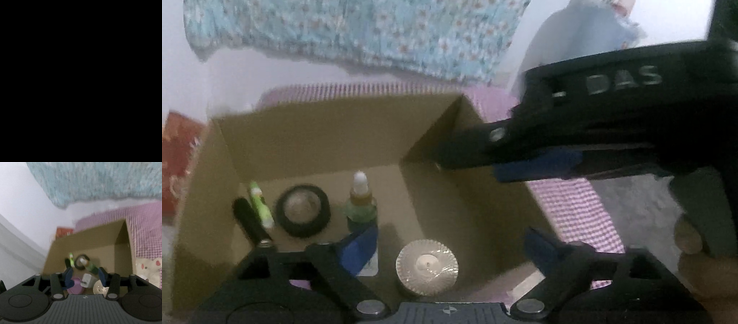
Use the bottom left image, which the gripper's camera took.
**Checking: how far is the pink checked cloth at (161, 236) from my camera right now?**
About 23.0 cm.

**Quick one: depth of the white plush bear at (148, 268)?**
About 21.4 cm.

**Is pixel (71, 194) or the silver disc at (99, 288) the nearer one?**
The silver disc at (99, 288).

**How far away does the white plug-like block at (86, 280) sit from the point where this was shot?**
About 26.4 cm.

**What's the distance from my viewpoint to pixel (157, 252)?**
About 21.6 cm.

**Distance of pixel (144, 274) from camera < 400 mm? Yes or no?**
Yes.

